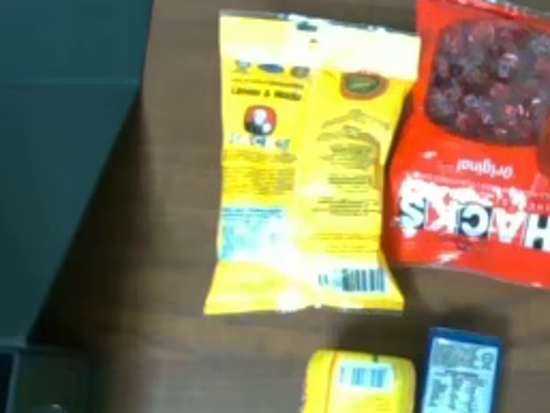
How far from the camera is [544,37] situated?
38.0 cm

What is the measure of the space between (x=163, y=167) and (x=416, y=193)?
0.16 metres

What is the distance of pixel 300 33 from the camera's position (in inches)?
15.74

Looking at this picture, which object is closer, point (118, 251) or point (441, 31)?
point (441, 31)

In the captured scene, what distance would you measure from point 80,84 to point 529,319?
1.024 ft

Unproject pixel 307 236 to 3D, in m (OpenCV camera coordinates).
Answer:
(0.019, 0.016, 0.374)

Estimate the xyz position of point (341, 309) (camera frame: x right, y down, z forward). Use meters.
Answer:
(0.039, 0.059, 0.397)

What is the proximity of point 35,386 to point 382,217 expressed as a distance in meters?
0.19

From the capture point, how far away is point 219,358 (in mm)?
407

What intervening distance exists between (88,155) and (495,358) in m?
0.26

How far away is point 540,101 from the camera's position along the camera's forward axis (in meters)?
0.37

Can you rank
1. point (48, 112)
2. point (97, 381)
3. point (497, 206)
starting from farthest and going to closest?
point (48, 112) → point (97, 381) → point (497, 206)

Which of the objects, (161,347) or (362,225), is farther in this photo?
(161,347)

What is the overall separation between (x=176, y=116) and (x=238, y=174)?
0.08 m

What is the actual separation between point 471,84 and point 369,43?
0.06 metres

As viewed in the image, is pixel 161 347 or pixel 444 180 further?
pixel 161 347

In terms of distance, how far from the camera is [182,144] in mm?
444

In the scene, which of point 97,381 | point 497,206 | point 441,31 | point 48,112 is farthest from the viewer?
point 48,112

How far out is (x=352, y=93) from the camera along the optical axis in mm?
390

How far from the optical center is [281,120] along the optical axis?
0.40m

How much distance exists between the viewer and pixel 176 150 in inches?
17.47

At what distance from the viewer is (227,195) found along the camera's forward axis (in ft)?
1.29

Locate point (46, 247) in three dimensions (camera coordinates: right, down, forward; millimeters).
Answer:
(-114, 21, 382)
